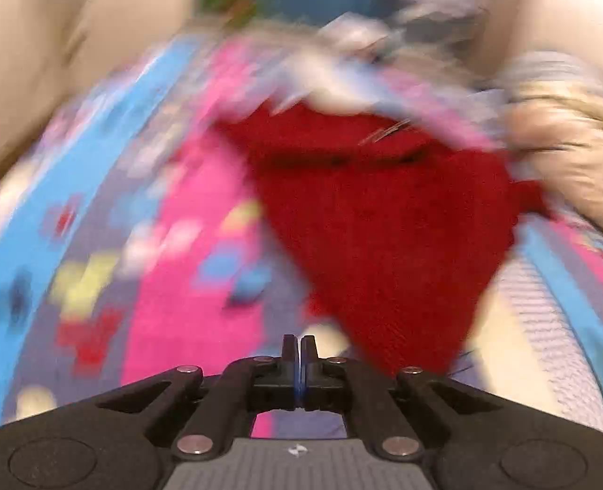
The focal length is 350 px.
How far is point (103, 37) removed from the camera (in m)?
1.487

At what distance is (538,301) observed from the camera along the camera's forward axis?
1.262 ft

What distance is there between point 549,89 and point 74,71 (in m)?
2.164

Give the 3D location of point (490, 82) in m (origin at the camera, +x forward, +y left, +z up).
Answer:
(1.988, -1.310, 1.142)

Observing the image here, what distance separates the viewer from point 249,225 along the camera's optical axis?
0.386m

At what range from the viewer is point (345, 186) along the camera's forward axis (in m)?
0.464

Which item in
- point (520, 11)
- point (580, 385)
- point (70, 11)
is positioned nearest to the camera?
point (580, 385)

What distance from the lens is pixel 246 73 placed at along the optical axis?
915mm

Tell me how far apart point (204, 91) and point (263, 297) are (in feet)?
2.005

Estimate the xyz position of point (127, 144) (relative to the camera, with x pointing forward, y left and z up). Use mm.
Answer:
(482, 271, 158)

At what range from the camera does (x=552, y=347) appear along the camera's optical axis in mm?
325

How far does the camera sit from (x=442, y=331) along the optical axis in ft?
1.014

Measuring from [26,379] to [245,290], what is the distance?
0.687 feet

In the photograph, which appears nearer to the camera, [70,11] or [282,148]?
[282,148]

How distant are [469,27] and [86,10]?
2356 mm

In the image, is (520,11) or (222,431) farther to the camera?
(520,11)

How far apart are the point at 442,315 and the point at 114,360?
299mm

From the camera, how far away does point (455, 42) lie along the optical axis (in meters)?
1.917

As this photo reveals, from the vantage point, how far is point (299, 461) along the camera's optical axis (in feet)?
0.178

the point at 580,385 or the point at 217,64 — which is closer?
the point at 580,385

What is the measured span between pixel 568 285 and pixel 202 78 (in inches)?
36.30

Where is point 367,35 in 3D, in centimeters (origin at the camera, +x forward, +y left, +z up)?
(184.4, -40.2, 128.3)

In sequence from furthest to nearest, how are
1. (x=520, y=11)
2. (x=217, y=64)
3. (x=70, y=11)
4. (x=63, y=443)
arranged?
(x=520, y=11), (x=70, y=11), (x=217, y=64), (x=63, y=443)
